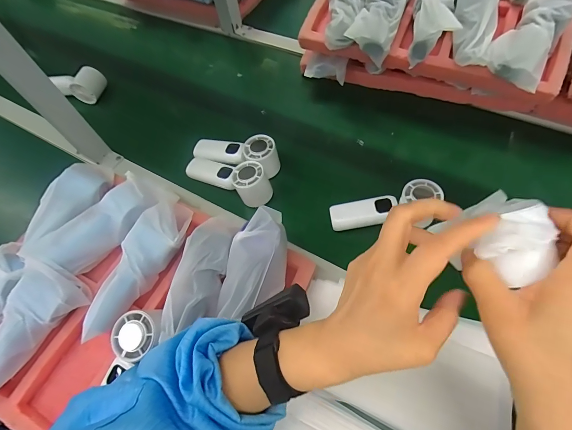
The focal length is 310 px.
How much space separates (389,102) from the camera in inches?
24.05

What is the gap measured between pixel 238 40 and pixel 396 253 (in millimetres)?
728

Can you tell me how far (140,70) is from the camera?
31.86 inches

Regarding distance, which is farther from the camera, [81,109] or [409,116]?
[81,109]

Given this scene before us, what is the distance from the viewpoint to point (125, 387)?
27.6 centimetres

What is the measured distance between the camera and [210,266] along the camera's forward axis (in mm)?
390

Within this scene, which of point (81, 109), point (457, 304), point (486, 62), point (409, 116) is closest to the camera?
point (457, 304)

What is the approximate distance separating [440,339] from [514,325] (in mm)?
48

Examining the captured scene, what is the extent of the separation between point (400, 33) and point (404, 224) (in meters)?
0.46

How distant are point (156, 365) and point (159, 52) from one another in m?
0.84

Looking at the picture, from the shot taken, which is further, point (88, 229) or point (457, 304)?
point (88, 229)

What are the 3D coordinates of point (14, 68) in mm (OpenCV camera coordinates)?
(-354, -191, 407)

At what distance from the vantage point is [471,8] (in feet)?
1.60

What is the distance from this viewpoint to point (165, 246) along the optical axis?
417mm

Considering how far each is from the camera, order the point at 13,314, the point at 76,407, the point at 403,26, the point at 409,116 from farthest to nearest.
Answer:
1. the point at 409,116
2. the point at 403,26
3. the point at 13,314
4. the point at 76,407

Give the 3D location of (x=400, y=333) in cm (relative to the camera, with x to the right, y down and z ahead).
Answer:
(8.0, 8.3, 21.7)

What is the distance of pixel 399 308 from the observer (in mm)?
211

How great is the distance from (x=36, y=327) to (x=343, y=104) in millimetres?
603

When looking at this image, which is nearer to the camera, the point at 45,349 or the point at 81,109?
the point at 45,349

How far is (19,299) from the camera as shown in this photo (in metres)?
0.39

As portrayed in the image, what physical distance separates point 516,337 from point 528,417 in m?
0.05

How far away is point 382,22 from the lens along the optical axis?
507mm

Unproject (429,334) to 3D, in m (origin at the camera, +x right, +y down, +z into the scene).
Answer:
(0.103, 0.086, 0.224)
